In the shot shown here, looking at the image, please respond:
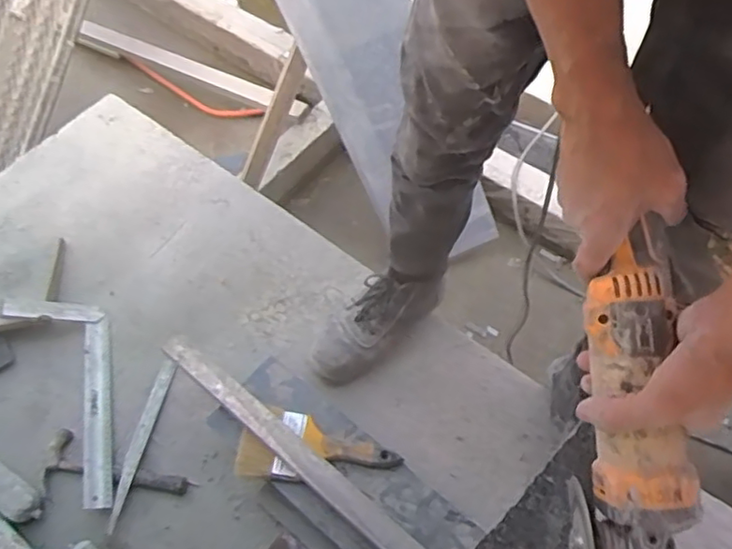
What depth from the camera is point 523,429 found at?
1.01 m

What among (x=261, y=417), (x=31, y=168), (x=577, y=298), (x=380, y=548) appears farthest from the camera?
(x=577, y=298)

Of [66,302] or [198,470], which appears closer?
[198,470]

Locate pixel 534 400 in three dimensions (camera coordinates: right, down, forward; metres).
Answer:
(0.289, 0.216, 1.035)

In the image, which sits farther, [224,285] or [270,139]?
[270,139]

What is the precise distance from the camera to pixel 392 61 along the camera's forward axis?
1.74 metres

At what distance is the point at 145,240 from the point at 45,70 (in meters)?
1.19

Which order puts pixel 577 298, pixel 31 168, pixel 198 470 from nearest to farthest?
pixel 198 470 < pixel 31 168 < pixel 577 298

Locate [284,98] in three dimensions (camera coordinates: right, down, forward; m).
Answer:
(-0.237, -0.511, 1.756)

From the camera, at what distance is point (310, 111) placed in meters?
2.18

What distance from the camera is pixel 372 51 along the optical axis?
1.73 meters

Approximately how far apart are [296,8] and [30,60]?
40.08 inches

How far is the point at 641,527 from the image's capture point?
445 millimetres

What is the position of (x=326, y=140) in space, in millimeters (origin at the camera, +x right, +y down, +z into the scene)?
(-143, -488, 2191)

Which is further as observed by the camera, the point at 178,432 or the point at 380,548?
the point at 178,432

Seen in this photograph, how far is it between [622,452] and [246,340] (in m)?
0.77

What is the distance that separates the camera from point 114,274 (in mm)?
1160

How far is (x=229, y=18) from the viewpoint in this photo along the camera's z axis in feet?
8.01

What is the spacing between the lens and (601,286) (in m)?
0.47

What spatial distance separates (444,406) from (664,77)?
0.69m

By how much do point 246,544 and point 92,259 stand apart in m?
0.62

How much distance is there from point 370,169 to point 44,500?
1230mm

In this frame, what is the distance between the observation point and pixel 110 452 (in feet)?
3.23
